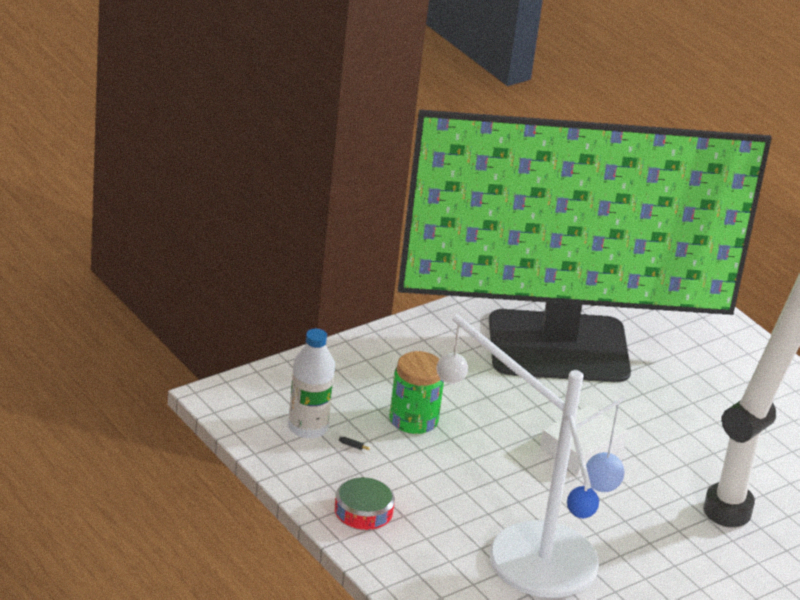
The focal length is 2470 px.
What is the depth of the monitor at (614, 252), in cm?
384.6
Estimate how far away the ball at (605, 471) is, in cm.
345.8
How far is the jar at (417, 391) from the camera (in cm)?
372.0
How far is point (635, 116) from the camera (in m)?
6.296
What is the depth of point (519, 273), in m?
3.835
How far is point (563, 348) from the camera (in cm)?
390.7
